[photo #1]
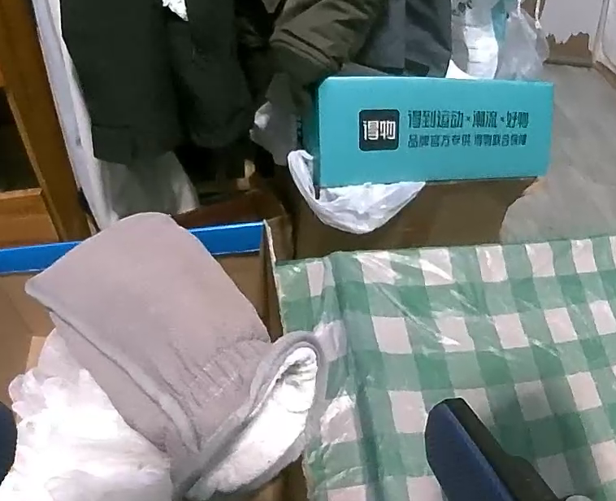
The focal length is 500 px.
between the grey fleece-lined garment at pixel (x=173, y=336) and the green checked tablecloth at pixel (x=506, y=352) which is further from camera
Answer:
the green checked tablecloth
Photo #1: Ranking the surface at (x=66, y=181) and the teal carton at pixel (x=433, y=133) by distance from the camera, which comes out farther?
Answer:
the surface at (x=66, y=181)
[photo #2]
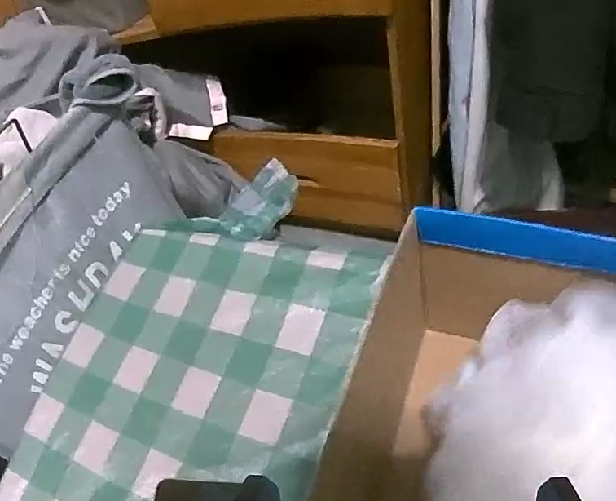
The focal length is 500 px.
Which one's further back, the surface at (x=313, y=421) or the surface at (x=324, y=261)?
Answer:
the surface at (x=324, y=261)
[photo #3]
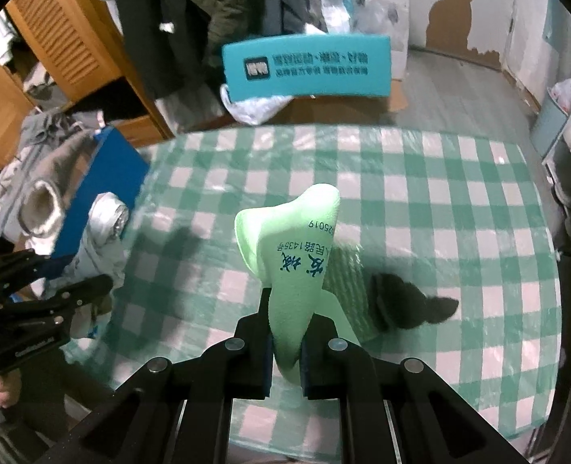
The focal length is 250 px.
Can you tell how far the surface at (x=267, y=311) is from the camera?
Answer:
100 mm
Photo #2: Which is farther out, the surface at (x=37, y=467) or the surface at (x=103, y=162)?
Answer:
the surface at (x=103, y=162)
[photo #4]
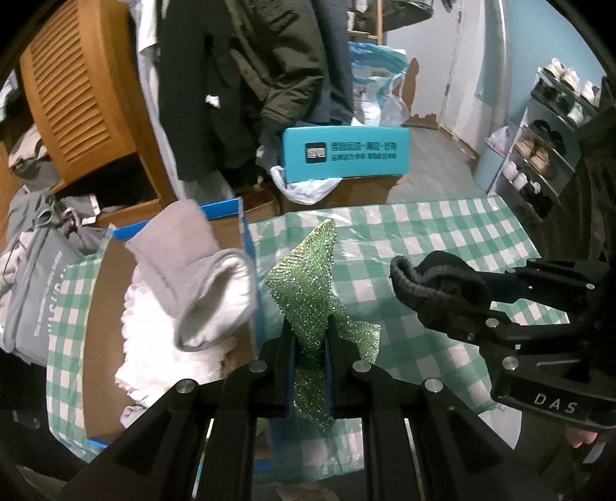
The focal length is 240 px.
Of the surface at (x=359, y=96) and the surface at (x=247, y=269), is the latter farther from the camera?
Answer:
no
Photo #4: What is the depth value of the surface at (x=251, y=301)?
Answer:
199 mm
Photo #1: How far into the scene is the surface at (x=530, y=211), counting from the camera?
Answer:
1088 mm
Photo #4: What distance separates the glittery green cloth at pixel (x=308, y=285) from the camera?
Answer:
100 mm
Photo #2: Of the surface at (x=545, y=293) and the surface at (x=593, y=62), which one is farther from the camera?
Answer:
the surface at (x=593, y=62)
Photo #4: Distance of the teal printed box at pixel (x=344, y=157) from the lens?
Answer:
538 mm
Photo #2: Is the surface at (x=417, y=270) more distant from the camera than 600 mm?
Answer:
no
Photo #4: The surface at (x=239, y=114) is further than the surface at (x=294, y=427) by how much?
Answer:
248 mm
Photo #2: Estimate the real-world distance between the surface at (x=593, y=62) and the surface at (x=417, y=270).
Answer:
334 mm
